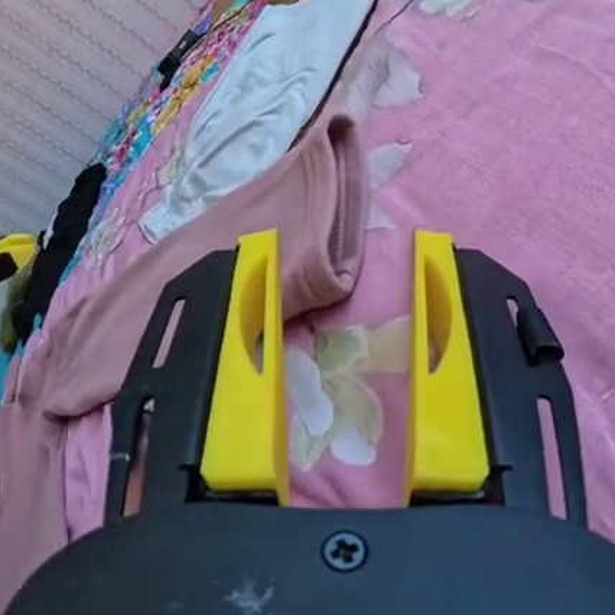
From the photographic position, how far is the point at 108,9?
1.431m

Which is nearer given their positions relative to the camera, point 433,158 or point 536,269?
point 536,269

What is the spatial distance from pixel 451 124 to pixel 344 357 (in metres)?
0.157

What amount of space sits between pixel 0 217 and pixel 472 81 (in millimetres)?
2469

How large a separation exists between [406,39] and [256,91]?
0.741ft

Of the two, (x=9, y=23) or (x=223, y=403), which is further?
(x=9, y=23)

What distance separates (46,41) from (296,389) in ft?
6.950

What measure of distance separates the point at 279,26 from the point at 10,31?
1.812 metres

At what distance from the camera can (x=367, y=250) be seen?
0.244 metres

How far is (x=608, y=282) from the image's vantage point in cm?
13.3

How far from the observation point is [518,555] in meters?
0.046

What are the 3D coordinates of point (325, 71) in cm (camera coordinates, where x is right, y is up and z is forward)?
(1.6, 23.8, 36.7)

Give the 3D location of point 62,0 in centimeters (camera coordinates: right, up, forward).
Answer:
(-117.7, 132.8, 132.9)

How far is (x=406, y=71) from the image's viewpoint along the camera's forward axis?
27.9cm

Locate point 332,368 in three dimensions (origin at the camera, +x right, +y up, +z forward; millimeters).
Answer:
(14, -34, 228)

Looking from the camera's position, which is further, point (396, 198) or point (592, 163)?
point (396, 198)

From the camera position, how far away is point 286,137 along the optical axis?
0.376 metres

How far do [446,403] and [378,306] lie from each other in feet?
0.495

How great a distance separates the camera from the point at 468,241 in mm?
192

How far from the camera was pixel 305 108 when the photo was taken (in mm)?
371

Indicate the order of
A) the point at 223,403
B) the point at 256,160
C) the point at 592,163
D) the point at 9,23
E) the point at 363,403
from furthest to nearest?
1. the point at 9,23
2. the point at 256,160
3. the point at 363,403
4. the point at 592,163
5. the point at 223,403

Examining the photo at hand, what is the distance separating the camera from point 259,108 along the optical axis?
17.13 inches

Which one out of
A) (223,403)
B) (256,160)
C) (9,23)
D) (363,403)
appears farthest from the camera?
(9,23)
